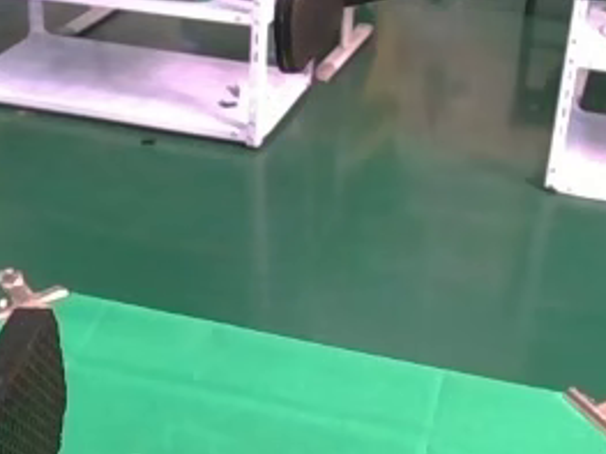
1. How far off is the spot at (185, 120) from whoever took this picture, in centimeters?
256.1
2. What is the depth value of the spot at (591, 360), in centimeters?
181.6
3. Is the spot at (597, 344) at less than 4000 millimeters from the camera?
yes
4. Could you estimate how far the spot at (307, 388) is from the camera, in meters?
0.798
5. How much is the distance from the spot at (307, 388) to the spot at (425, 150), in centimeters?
176.3
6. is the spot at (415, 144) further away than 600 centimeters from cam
no
